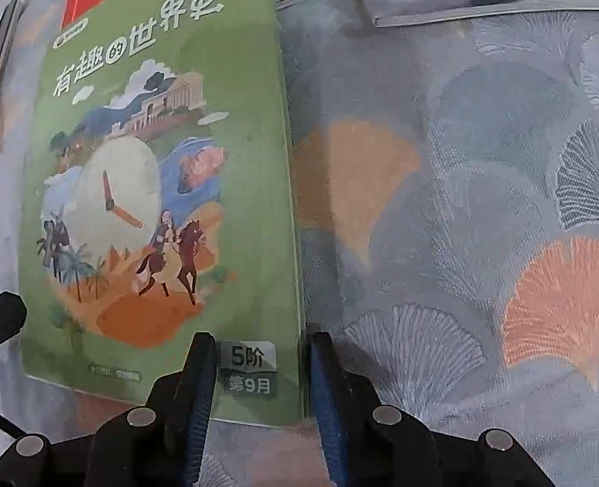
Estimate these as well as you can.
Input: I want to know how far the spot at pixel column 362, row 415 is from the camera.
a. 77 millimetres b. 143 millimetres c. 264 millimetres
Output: a. 77 millimetres
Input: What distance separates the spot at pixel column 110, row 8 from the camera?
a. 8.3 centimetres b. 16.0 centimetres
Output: b. 16.0 centimetres
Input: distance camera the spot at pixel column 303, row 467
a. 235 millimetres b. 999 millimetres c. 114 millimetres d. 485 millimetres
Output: c. 114 millimetres
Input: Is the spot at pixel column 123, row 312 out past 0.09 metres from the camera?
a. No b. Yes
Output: b. Yes
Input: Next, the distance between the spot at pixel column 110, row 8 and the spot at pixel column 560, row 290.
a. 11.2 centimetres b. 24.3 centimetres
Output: b. 24.3 centimetres
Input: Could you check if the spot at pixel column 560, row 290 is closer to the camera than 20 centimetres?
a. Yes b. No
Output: a. Yes
